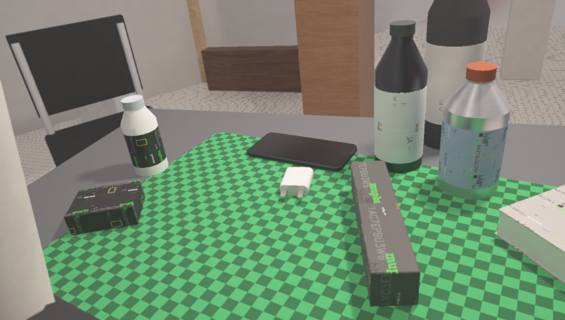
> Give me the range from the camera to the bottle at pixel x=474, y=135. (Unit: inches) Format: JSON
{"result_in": 17.8}
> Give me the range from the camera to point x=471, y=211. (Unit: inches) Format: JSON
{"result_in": 18.6}
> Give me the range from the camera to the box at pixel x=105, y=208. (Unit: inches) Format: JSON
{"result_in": 19.9}
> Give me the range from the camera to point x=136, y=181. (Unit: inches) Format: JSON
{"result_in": 21.8}
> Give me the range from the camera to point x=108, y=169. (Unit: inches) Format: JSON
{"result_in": 25.9}
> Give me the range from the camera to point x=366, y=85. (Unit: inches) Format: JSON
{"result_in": 75.1}
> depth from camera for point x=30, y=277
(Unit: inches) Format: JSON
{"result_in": 8.0}
